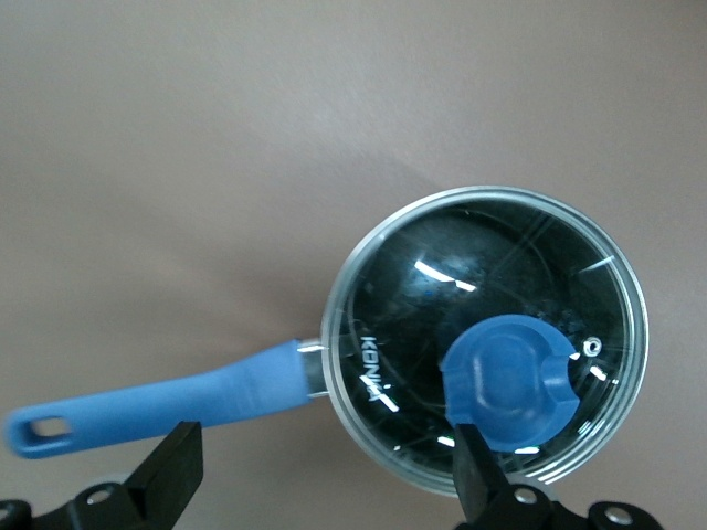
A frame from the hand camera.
> So how far away from us is point (281, 315) in this picture in m?
0.322
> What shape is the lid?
The lid is round.
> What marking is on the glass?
White printed lettering
> I want to know how far point (667, 433) is from the camera. (Unit: m)
0.323
> how about point (630, 421), is it farther than 0.2 metres from the camera
(yes/no)
Yes
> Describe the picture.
A pan with a blue handle and a glass lid with a blue knob sits on a plain greyish-beige surface, with black gripper fingers at the bottom edge.
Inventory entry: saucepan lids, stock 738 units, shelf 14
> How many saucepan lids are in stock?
There are 738 units in stock.
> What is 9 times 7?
9 times 7 is 63.
> Between the knob at (509, 380) and point (59, 445), which is nearer the lens?
knob at (509, 380)
